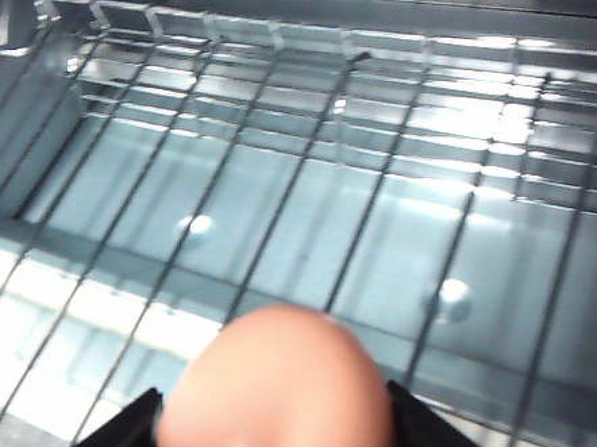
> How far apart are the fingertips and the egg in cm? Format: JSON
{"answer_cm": 3.4}
